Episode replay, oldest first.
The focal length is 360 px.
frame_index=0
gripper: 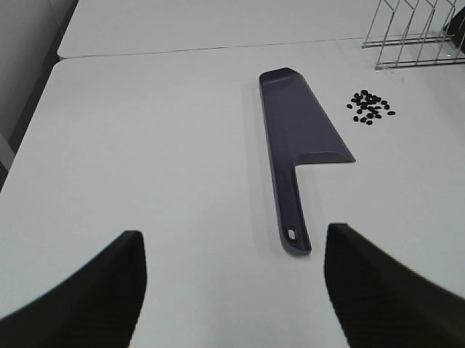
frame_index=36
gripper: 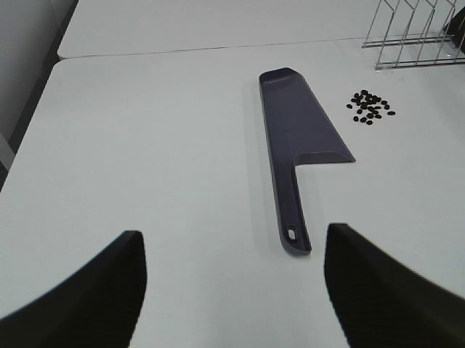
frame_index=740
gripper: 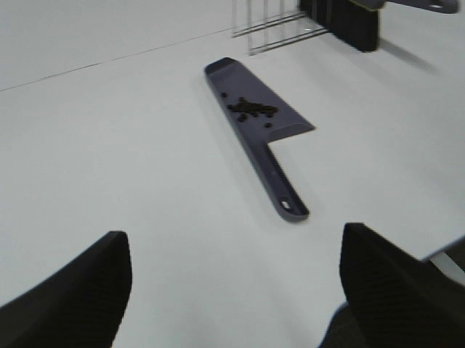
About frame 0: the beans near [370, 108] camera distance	53 cm.
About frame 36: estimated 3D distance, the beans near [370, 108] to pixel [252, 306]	34 cm.
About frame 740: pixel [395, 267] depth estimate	9 cm.
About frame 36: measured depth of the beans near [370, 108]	53 cm.
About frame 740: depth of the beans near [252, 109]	52 cm.
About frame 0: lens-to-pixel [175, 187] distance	44 cm.
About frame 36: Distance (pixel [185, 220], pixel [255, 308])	12 cm.
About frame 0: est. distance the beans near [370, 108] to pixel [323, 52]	16 cm.
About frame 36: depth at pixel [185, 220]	41 cm.
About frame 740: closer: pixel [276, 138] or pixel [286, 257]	Pixel [286, 257].
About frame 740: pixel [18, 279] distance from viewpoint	37 cm.
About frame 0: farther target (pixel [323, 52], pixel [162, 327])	Pixel [323, 52].
